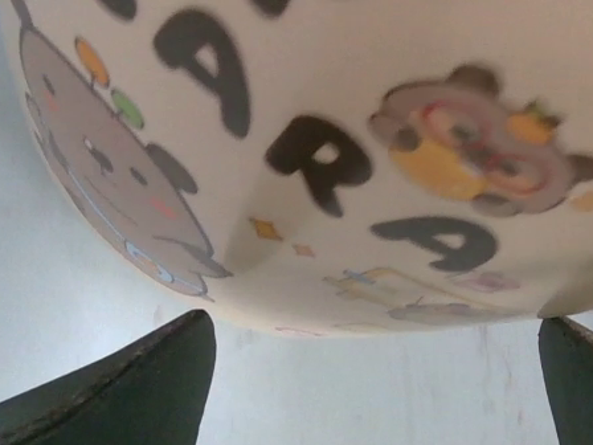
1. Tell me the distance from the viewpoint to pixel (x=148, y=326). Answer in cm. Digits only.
21.8
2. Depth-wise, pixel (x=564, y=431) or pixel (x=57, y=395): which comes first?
pixel (x=57, y=395)
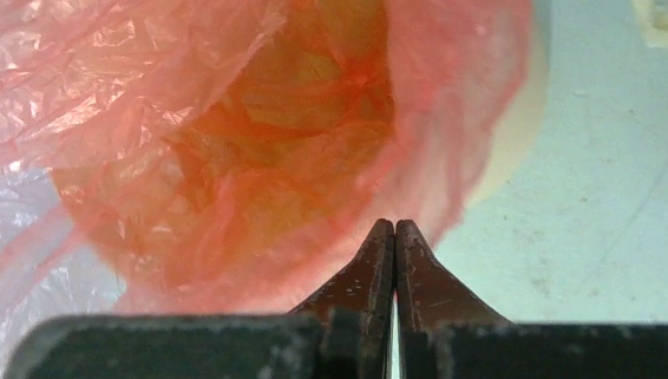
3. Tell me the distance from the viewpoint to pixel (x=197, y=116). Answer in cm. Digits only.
28.5
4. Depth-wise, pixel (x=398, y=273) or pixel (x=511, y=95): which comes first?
pixel (x=398, y=273)
